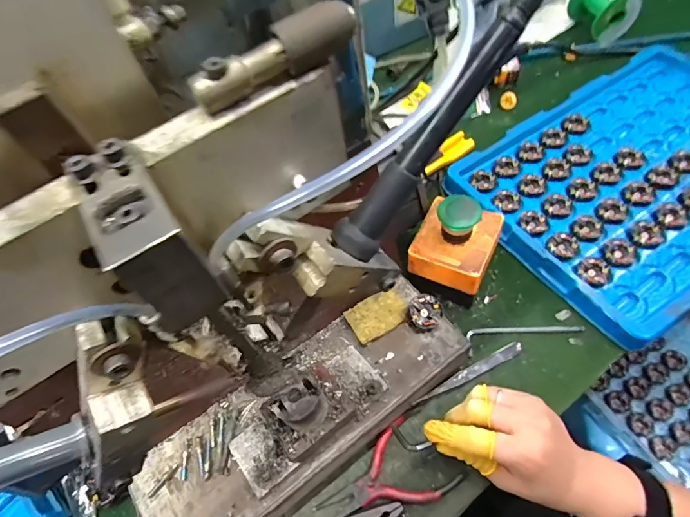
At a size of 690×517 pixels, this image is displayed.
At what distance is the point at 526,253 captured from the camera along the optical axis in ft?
1.418

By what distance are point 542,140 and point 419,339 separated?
1.072ft

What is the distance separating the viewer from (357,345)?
0.364m

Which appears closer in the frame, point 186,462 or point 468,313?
point 186,462

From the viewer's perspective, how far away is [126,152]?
122 millimetres

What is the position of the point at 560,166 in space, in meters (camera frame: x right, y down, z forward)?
(0.255, -0.108, 0.489)

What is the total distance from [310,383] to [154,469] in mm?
163

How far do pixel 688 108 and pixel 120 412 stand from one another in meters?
0.684

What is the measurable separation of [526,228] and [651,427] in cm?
40.3

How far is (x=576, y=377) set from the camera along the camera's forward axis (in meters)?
0.373

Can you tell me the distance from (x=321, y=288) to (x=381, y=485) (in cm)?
25.0

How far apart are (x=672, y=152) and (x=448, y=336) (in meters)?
0.375

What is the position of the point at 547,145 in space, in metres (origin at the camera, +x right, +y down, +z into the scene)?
(0.252, -0.139, 0.514)

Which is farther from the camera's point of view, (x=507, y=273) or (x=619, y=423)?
(x=619, y=423)

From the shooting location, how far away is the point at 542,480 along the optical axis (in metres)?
0.296

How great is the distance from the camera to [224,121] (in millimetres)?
136

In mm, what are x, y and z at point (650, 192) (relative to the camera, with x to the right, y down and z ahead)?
(334, -71, 451)

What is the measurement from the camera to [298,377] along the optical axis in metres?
0.285

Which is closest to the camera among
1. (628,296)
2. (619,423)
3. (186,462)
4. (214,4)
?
(214,4)

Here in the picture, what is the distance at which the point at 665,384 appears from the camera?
62.0 cm

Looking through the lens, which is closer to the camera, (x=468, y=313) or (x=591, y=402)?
(x=468, y=313)

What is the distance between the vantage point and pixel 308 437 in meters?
0.299

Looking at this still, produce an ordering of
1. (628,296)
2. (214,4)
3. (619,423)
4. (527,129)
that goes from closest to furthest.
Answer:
(214,4), (628,296), (527,129), (619,423)
